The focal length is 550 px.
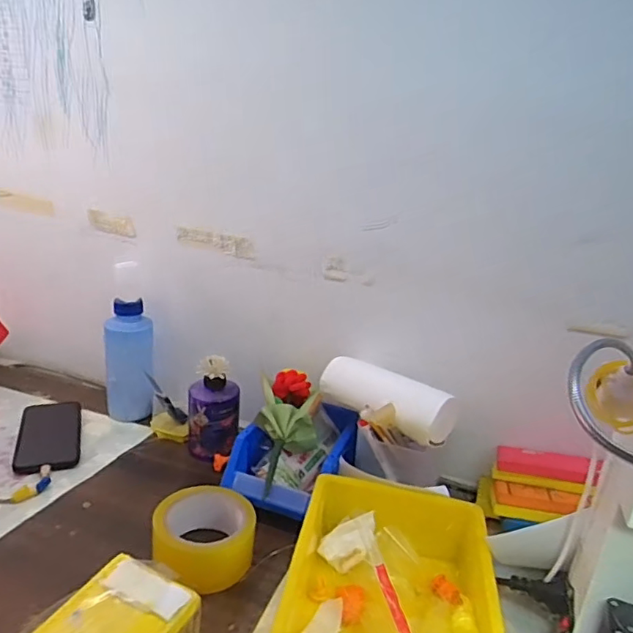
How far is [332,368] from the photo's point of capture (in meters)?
0.663

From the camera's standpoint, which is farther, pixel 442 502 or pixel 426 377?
pixel 426 377

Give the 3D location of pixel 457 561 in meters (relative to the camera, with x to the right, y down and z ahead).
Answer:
(0.146, 0.254, 0.566)

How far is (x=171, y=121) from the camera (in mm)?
752

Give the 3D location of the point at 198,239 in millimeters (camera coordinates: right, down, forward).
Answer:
(-164, -108, 763)

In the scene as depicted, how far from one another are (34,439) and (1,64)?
533 mm

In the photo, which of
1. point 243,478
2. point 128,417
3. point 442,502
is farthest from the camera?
point 128,417

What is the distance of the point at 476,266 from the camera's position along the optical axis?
2.092 ft

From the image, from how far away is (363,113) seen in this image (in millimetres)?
676

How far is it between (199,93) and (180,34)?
0.075 meters

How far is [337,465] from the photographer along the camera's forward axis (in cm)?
61.7

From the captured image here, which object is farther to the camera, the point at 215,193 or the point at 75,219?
the point at 75,219

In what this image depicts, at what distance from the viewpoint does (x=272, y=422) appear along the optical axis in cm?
65.1

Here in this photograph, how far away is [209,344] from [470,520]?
43.3cm

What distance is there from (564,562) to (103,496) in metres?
0.503

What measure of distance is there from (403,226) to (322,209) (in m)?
0.107

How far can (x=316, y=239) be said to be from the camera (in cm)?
70.7

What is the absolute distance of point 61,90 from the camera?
77.8 cm

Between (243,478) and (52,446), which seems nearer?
(243,478)

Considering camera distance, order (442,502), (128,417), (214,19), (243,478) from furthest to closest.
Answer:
(128,417) → (214,19) → (243,478) → (442,502)

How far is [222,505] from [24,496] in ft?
0.765

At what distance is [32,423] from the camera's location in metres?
0.758

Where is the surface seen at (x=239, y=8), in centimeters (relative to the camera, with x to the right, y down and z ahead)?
(-9.6, -38.2, 67.7)
